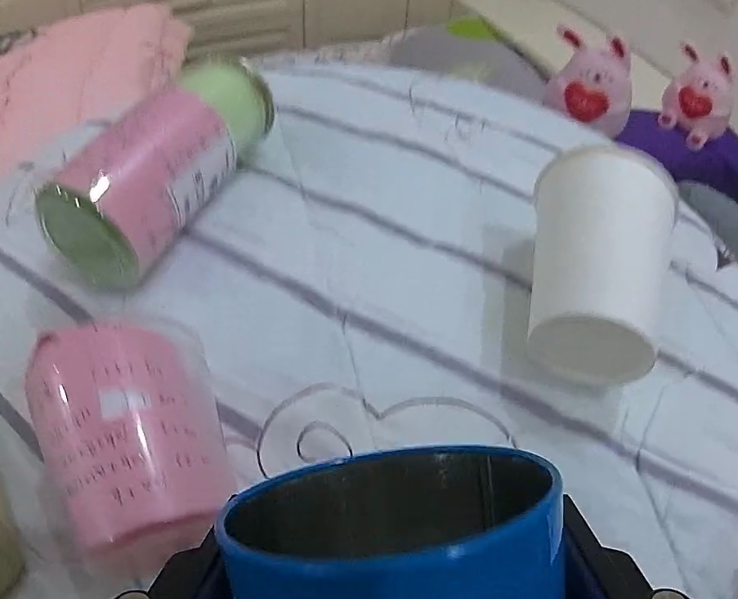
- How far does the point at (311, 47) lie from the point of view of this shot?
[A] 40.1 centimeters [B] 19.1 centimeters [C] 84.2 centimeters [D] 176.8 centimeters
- D
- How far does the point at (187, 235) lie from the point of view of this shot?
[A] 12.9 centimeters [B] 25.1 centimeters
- B
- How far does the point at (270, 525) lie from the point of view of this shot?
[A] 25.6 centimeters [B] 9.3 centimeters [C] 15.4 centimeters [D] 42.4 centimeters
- B
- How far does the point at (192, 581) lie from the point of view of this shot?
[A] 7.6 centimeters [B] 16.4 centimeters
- A
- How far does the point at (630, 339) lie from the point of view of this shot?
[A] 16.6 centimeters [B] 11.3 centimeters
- A
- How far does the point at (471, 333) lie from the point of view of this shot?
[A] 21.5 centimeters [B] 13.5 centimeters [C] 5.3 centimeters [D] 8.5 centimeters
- A
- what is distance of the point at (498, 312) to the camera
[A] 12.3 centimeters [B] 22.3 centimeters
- B
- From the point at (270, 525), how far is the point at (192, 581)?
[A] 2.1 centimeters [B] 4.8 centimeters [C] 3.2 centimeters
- A
